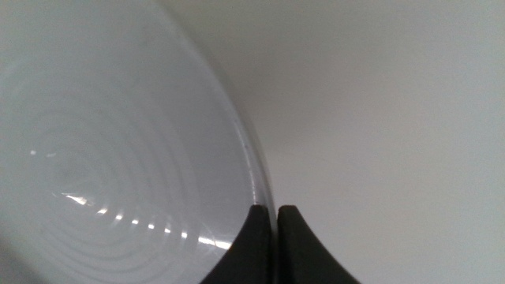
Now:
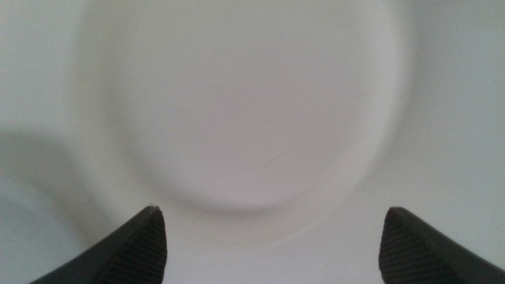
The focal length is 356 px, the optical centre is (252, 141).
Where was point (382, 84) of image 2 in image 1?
out of view
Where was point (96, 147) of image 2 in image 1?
out of view
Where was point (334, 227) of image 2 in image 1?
out of view
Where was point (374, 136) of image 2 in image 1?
out of view
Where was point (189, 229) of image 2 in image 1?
out of view
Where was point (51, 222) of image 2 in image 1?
out of view
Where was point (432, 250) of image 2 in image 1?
on the gripper
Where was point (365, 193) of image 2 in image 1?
out of view
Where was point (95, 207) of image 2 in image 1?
out of view
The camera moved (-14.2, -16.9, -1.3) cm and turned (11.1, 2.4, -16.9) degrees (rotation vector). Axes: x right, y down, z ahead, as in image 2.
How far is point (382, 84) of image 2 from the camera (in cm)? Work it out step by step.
In image 1: out of view, so can't triangulate
Depth by eye ≈ 20.8 cm
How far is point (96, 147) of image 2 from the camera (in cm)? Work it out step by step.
In image 1: out of view, so can't triangulate
Depth by eye ≈ 21.8 cm
